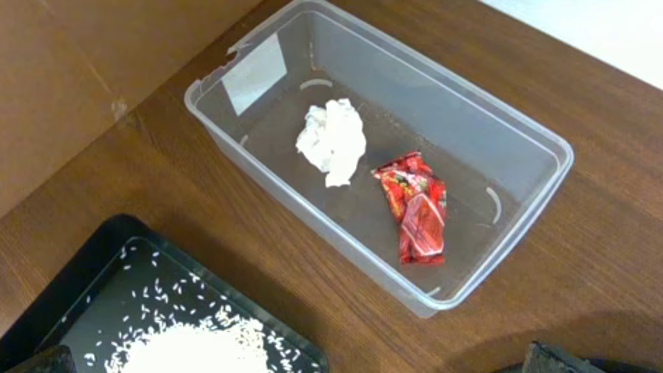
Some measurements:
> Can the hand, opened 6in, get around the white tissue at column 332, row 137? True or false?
True
